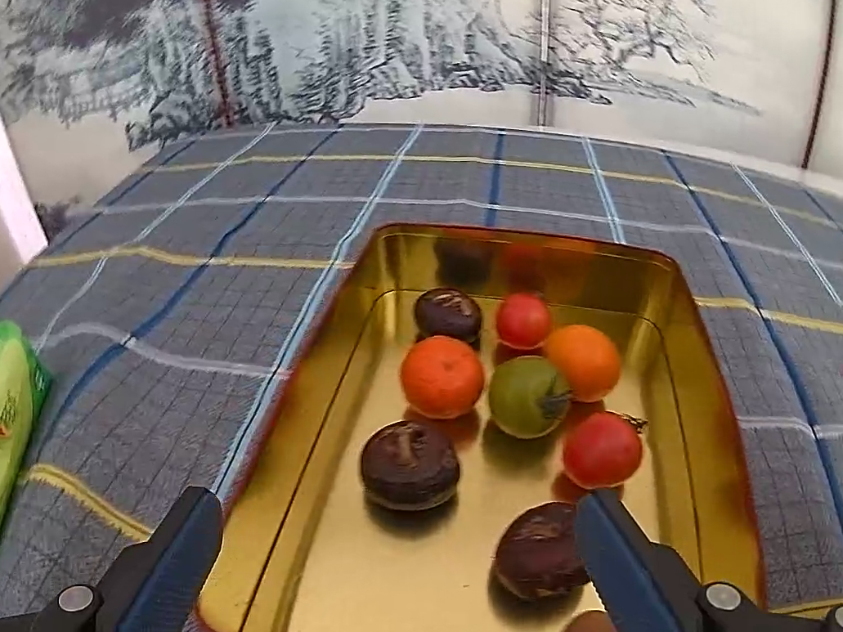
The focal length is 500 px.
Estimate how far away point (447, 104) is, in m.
0.70
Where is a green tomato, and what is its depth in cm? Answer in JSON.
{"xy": [526, 393], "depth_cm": 20.8}
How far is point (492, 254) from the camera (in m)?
0.28
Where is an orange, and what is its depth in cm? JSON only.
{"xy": [440, 371], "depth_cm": 22.1}
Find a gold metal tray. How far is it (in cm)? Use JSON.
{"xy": [326, 581], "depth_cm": 18.0}
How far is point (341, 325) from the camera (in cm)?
24.5
